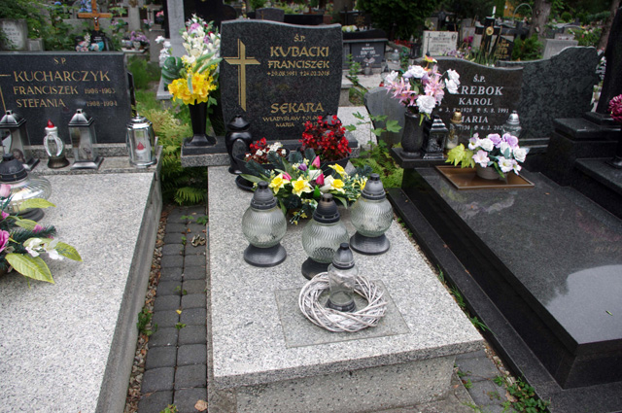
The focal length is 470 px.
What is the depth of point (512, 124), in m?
3.159
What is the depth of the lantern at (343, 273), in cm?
163.5
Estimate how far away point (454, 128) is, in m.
2.853
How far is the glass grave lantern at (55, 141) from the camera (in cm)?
259.0
